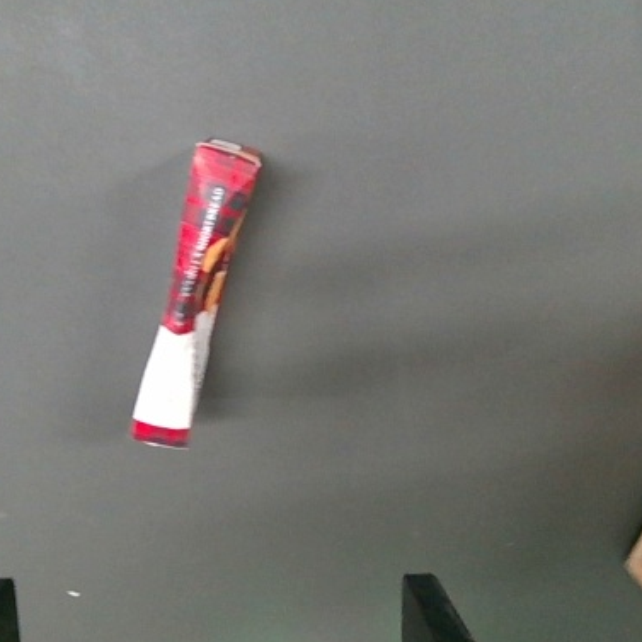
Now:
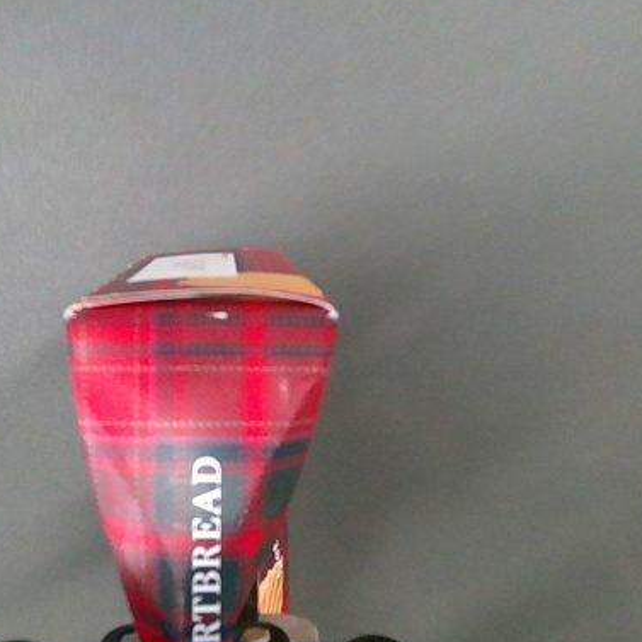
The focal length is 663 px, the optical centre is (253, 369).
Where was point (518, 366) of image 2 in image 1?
[369, 239]
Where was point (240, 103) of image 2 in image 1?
[267, 68]
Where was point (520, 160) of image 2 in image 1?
[396, 135]
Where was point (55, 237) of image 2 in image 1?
[165, 106]
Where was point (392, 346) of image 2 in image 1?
[308, 208]
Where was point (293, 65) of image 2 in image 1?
[297, 57]
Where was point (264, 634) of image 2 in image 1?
on the gripper
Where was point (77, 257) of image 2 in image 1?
[172, 118]
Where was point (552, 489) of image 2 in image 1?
[370, 309]
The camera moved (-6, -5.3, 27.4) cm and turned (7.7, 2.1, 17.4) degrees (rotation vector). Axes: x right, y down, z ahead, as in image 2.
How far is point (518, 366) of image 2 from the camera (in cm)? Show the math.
Same point in image 1: (369, 239)
Lens distortion: small
With the camera's turn undone = (369, 239) rotated by (-7.7, -2.1, -17.4) degrees = (313, 305)
Disparity in x = 313 − 518 = -205 px
Pixels from centre = 313 − 253 = 60 px
Depth = (focal length × move right − pixels from centre × move ahead) ÷ disparity = (663 × (-6) − 60 × 27.4) ÷ (-205) = (-3978 − 1644) ÷ (-205) = -5622 ÷ (-205) = 27.4 cm
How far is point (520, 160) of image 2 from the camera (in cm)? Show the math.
Same point in image 1: (396, 135)
Lens distortion: small
With the camera's turn undone = (396, 135) rotated by (-7.7, -2.1, -17.4) degrees = (306, 204)
Disparity in x = 306 − 520 = -214 px
Pixels from centre = 306 − 253 = 53 px
Depth = (focal length × move right − pixels from centre × move ahead) ÷ disparity = (663 × (-6) − 53 × 27.4) ÷ (-214) = (-3978 − 1452.2) ÷ (-214) = -5430.2 ÷ (-214) = 25.4 cm
